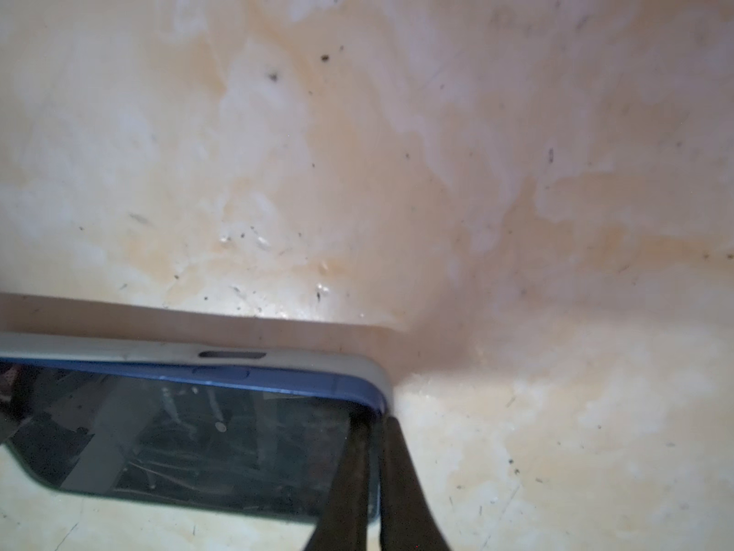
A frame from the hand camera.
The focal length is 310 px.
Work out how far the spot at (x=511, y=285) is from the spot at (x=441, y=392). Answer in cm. 4.1
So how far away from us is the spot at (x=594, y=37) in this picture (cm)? 6.1
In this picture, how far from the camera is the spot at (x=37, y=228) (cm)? 9.3
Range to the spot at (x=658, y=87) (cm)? 6.3
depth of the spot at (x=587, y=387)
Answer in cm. 9.5
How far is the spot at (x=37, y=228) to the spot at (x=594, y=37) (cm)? 15.1
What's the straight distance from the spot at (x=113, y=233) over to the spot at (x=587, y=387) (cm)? 14.9
